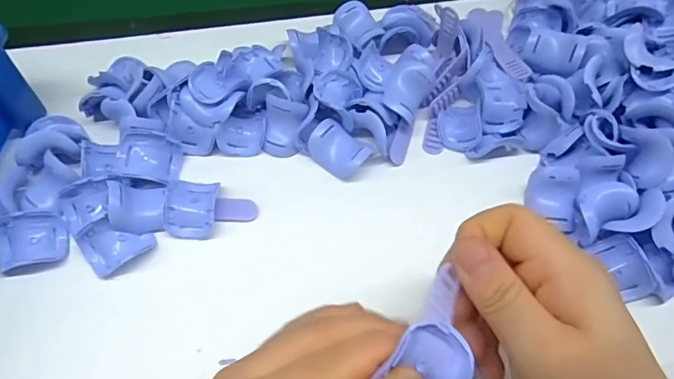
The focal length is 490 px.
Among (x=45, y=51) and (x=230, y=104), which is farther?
(x=45, y=51)

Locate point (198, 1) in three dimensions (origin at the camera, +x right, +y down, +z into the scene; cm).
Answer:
(-26.1, -35.6, 92.4)

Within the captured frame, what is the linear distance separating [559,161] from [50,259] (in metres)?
0.325

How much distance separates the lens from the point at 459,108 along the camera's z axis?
0.349 metres

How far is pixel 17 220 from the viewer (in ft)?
0.929

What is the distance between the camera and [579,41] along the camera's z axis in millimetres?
347

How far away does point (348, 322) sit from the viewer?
20.4 cm

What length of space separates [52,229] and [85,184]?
0.109 feet

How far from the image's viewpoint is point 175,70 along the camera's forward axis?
1.144ft

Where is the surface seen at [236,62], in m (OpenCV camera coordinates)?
(-0.070, -0.089, 0.340)

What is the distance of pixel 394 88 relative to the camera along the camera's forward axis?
32.8cm

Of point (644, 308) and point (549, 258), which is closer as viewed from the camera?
point (549, 258)

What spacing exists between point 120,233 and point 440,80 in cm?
23.7

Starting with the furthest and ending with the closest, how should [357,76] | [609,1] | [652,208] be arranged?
[609,1], [357,76], [652,208]

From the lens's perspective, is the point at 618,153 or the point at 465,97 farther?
the point at 465,97

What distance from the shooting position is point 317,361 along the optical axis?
187 millimetres

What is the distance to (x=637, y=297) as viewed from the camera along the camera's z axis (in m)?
0.289

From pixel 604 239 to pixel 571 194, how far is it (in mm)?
33

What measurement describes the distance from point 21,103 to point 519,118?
327 millimetres

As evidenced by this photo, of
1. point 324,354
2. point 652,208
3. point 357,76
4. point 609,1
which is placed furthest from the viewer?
point 609,1

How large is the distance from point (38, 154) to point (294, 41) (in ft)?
0.609

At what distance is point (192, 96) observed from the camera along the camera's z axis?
0.318m

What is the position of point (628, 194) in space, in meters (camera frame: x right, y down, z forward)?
(0.174, 0.003, 0.293)
